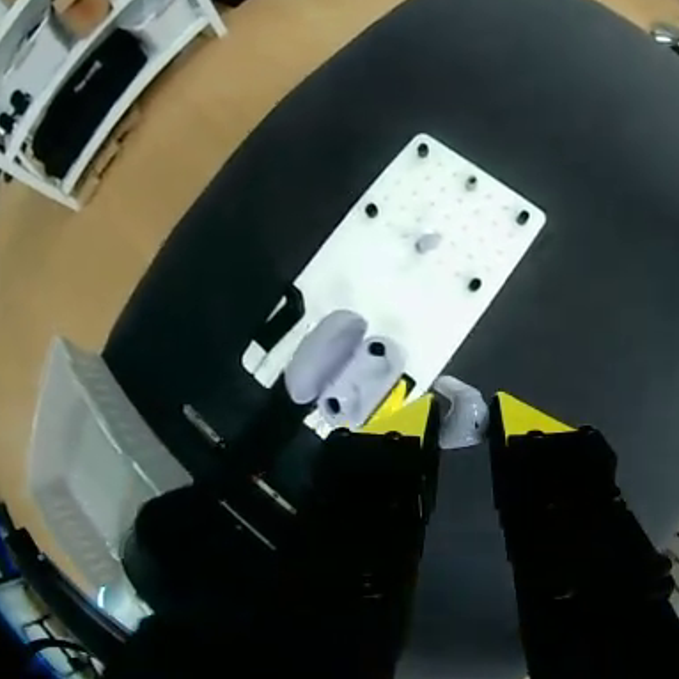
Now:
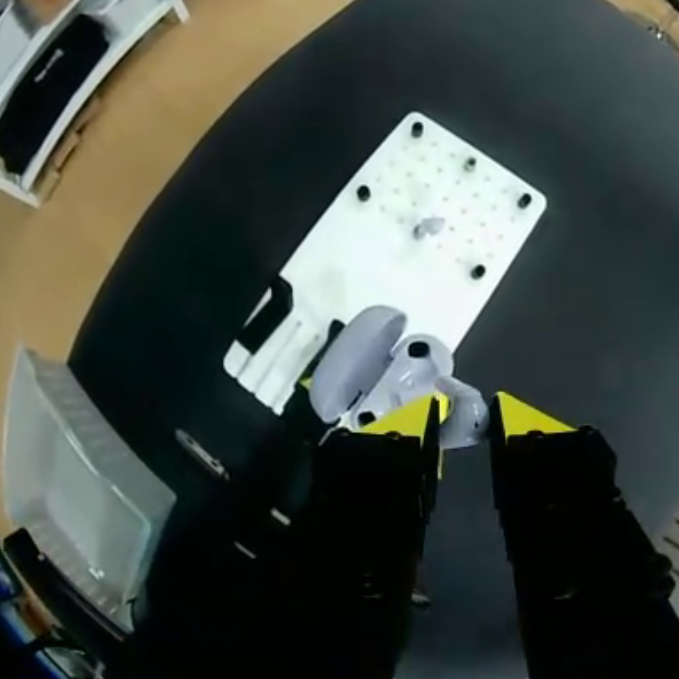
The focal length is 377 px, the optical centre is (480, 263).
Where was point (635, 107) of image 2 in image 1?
[643, 121]
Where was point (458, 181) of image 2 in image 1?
[459, 199]
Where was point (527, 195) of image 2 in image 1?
[525, 212]
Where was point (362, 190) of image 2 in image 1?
[370, 207]
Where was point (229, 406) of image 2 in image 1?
[246, 399]
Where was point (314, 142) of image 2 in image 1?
[329, 162]
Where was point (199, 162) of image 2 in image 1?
[226, 178]
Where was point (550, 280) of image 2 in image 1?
[547, 294]
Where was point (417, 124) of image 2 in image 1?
[423, 146]
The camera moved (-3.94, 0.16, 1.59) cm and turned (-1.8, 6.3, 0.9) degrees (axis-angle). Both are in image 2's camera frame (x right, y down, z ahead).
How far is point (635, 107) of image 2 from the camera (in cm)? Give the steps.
In image 1: (643, 121)
Lens distortion: too large to triangulate
Depth by eye ≈ 41.1 cm
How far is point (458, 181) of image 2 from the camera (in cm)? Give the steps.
In image 1: (459, 199)
Lens distortion: small
Without the rotation = (459, 199) rotated by (1.8, -6.3, -0.9) degrees = (416, 187)
Parallax in x = 416 − 458 = -42 px
Pixels from centre = 416 − 480 = -64 px
Depth = (focal length × move right − pixels from centre × move ahead) ÷ parallax = (377 × (-3.94) − (-64) × 1.59) ÷ (-42) = (-1485.38 − (-101.76)) ÷ (-42) = -1383.62 ÷ (-42) = 32.9 cm
